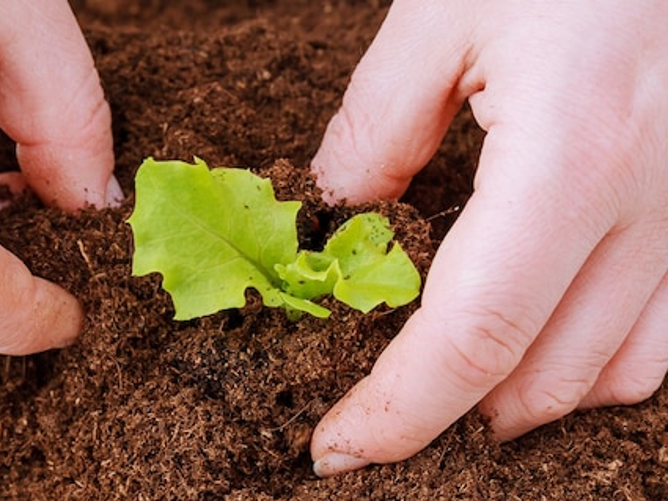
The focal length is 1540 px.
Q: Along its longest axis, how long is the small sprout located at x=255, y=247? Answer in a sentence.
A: The true length of the small sprout located at x=255, y=247, not its pixel size, is 6.0 centimeters.
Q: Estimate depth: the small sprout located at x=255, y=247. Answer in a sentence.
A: The small sprout located at x=255, y=247 lies at roughly 31.9 centimeters from the camera.
